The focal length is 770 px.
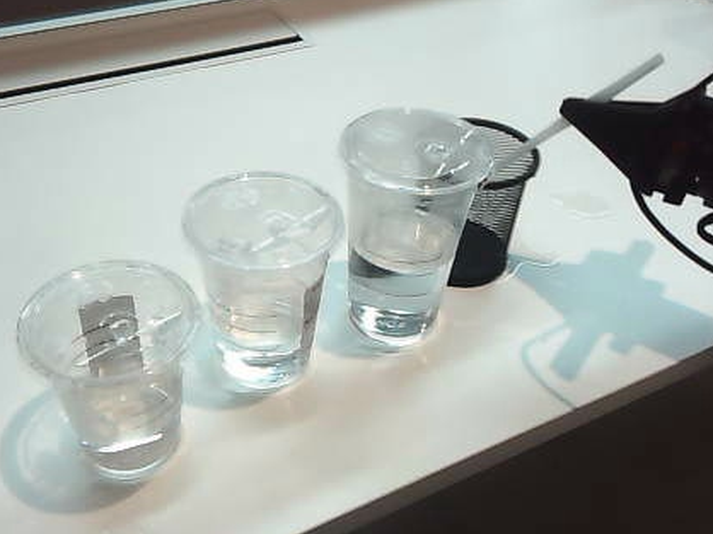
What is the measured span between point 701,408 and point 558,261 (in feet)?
3.313

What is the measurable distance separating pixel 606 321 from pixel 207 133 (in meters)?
0.405

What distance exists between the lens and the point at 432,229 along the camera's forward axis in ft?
1.577

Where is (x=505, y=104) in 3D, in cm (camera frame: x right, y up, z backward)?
(15.6, 17.0, -83.1)

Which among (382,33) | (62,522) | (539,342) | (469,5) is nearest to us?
(62,522)

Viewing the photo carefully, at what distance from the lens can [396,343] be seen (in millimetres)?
554

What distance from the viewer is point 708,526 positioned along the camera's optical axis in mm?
1299

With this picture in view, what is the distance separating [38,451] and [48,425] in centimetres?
2.0

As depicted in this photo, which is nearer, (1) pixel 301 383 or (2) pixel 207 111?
(1) pixel 301 383

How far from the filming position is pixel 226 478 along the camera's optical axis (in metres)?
0.462

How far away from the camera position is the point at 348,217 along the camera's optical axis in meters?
0.505

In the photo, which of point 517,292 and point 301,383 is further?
point 517,292

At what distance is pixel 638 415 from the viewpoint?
1.467 meters

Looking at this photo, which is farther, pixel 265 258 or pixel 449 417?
pixel 449 417

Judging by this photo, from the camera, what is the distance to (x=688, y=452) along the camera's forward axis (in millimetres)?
1410

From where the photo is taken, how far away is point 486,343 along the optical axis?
1.851 feet

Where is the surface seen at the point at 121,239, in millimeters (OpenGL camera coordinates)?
(-191, 22, -622)

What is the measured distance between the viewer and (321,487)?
0.463 m

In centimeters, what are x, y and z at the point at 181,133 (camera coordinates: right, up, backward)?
(-17.0, 13.0, -74.7)

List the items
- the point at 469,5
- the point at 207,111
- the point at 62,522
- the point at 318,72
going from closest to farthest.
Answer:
the point at 62,522
the point at 207,111
the point at 318,72
the point at 469,5

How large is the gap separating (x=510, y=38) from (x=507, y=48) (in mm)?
29

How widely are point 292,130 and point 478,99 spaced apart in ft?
0.686

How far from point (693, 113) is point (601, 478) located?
1007mm
